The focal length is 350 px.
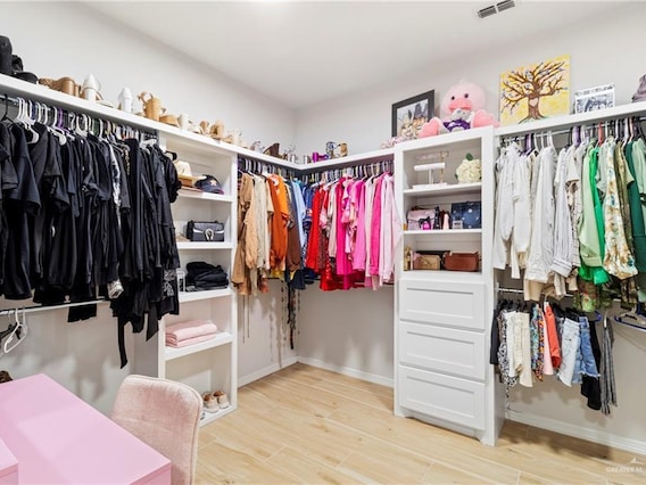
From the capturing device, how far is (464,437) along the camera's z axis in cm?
224

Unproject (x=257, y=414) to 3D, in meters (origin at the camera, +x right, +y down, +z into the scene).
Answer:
(-0.47, 1.24, 2.47)

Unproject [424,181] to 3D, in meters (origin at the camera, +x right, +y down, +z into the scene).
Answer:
(0.80, -0.48, 2.79)

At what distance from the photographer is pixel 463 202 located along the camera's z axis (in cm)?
257

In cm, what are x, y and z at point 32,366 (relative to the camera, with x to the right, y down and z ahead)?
(-157, 67, 180)

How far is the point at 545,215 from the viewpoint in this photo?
6.64 ft

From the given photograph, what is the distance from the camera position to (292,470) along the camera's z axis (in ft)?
6.12

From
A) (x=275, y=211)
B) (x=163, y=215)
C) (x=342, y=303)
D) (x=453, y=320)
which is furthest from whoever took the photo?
(x=342, y=303)

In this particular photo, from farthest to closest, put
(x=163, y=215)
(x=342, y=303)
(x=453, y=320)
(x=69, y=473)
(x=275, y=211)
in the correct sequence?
(x=342, y=303) > (x=275, y=211) > (x=453, y=320) > (x=163, y=215) > (x=69, y=473)

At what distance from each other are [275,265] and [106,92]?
1634 mm

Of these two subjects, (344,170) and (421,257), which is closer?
(421,257)

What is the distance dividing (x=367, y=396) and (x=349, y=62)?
8.83ft

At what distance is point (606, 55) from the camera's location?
227 centimetres

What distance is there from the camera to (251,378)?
3.08 meters

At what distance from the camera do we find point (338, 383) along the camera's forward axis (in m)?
3.09

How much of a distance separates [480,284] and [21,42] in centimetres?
296

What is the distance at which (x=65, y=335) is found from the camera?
1.94 metres

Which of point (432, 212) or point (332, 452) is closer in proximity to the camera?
point (332, 452)

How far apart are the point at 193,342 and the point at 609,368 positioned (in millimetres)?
2493

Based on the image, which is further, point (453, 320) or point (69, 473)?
point (453, 320)

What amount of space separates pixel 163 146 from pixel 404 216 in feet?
5.60

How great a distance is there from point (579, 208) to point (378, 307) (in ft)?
5.53

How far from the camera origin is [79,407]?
1135 millimetres
